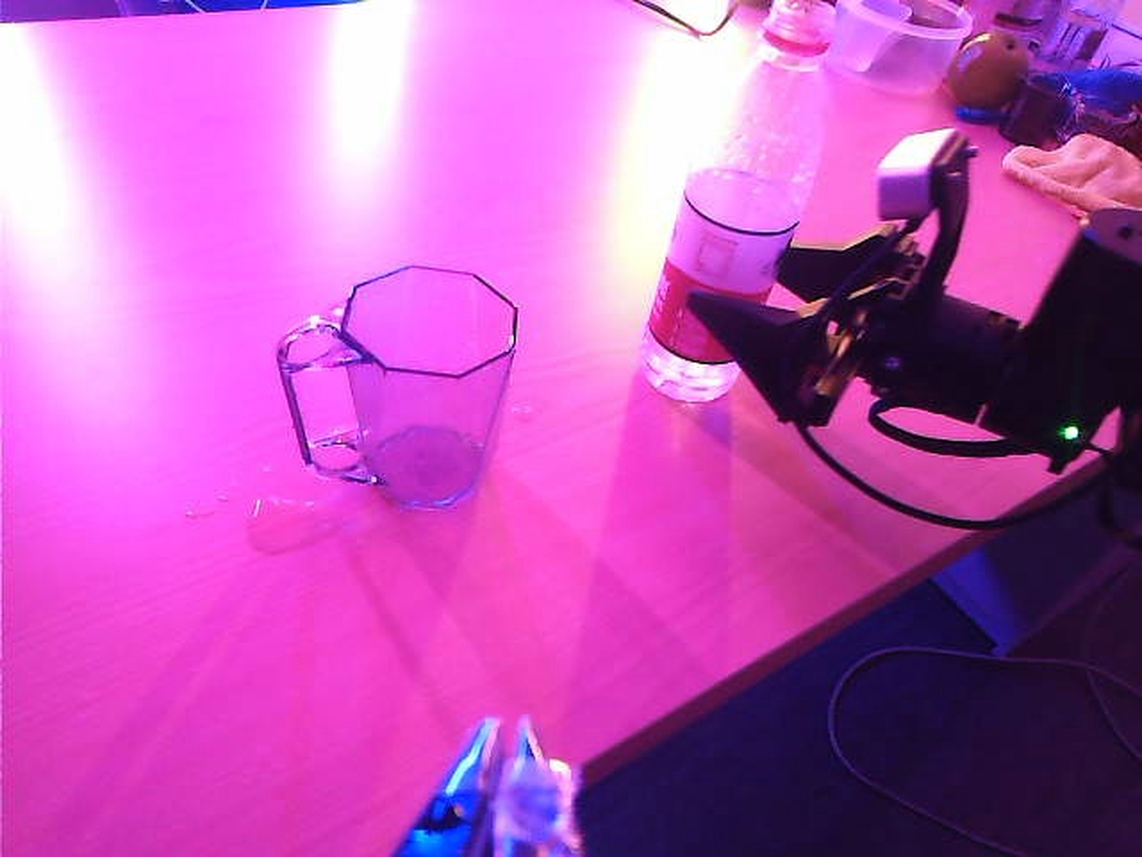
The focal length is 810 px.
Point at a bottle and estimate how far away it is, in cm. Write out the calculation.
Pixel: (752, 183)
Opposite edges: (690, 176), (798, 219)
Size in the image = √((798 - 690)² + (219 - 176)²) = 116 px
True size ≈ 6.1 cm
Distance from the camera = focal length · true size / size in the image = 810 · 6.1 / 116 = 42.6 cm
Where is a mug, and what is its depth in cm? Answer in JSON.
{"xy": [422, 338], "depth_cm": 41.0}
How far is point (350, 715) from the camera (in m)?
0.345
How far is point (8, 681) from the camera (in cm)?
33.2
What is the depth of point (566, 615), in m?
0.395
